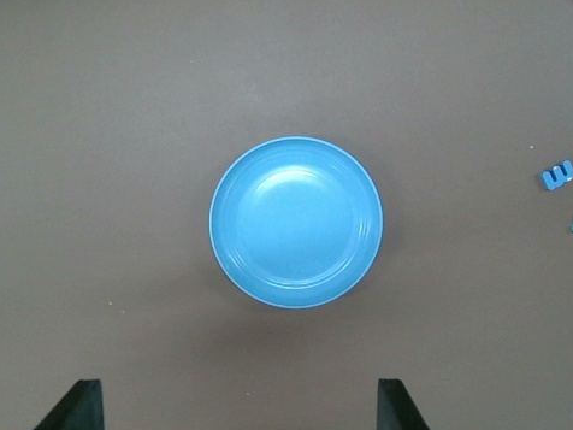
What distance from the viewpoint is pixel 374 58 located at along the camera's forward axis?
54.1 cm

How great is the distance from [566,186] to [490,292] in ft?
0.51

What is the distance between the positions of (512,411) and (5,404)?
0.64 meters

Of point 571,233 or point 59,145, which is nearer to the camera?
point 59,145

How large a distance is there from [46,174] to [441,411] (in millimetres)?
564

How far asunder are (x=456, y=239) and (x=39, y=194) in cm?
50.2

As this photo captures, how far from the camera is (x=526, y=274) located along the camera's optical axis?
1.893ft

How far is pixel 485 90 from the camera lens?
55.1cm

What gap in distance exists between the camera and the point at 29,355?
1.838ft

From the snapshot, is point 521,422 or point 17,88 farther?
point 521,422

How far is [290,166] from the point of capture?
0.54m

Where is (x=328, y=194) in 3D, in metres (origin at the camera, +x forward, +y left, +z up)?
(0.550, -0.048, 0.024)

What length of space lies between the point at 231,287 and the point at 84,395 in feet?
1.41

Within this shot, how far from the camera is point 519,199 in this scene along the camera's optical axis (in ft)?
1.86

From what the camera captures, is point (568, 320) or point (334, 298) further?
point (568, 320)

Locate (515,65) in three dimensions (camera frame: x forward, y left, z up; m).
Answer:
(0.549, -0.267, 0.174)

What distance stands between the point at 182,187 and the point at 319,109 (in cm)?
18.5

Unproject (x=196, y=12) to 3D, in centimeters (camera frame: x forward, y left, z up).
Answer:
(52.7, 10.3, 23.1)

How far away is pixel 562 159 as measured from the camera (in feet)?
1.85

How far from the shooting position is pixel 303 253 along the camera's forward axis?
556mm

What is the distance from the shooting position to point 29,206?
541mm
